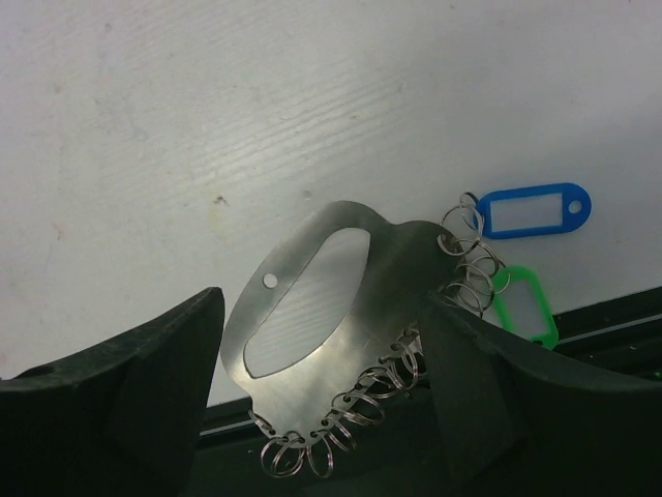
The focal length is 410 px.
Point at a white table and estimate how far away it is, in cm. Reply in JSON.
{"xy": [207, 124], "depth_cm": 20.1}
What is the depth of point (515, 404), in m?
0.07
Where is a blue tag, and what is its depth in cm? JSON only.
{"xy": [533, 210], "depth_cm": 18.1}
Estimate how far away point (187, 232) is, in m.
0.22
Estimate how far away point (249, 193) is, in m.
0.20
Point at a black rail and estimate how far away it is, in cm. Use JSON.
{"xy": [610, 326], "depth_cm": 18.4}
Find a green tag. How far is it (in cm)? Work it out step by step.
Position in the image: (522, 305)
Endpoints: (499, 320), (547, 299)
Size in the image = √((547 − 499)² + (320 − 299)²) = 52 px
Physical size ≈ 2.4 cm
Depth = focal length × physical size / size in the image = 410 × 2.4 / 52 = 18.9 cm
